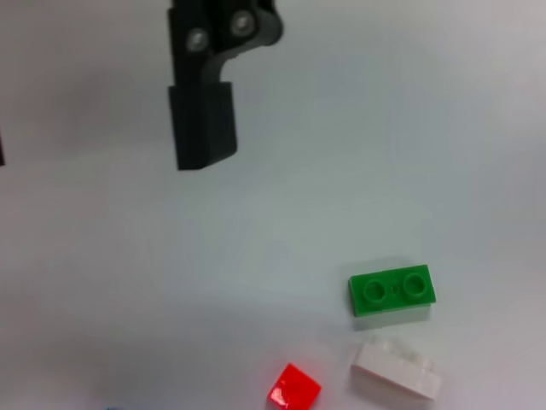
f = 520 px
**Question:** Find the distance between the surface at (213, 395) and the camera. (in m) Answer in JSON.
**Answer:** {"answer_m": 0.208}

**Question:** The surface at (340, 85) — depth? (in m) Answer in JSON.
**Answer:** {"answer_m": 0.244}

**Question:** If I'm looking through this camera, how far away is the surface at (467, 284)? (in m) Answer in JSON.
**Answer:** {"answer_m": 0.216}

